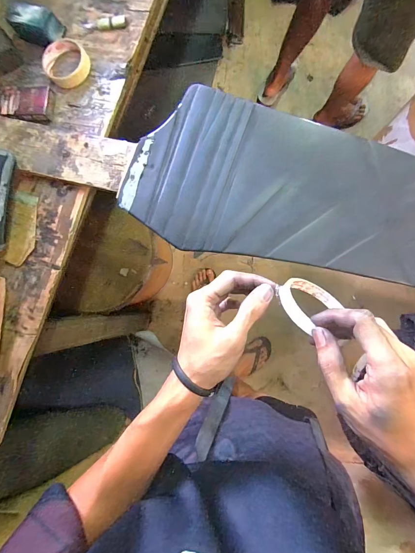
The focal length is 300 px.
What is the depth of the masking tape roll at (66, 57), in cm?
57.0
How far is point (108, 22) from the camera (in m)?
0.568
